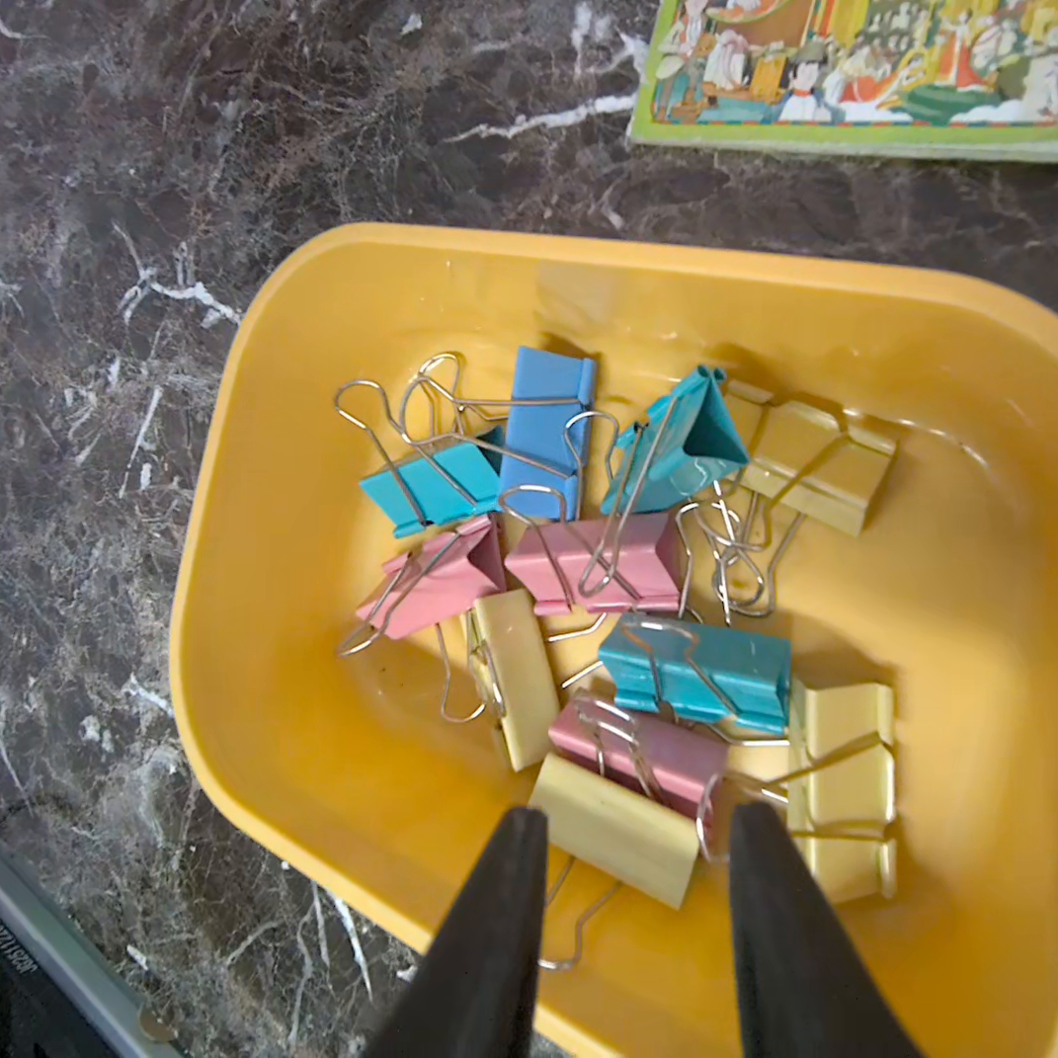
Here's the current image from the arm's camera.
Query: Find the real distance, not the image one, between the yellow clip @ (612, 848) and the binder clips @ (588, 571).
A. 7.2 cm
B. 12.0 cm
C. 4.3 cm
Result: A
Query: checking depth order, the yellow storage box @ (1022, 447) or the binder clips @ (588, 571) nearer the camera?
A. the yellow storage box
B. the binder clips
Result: A
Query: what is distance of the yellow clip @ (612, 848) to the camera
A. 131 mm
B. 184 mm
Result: B
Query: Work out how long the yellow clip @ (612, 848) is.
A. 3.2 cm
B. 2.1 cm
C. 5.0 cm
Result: C
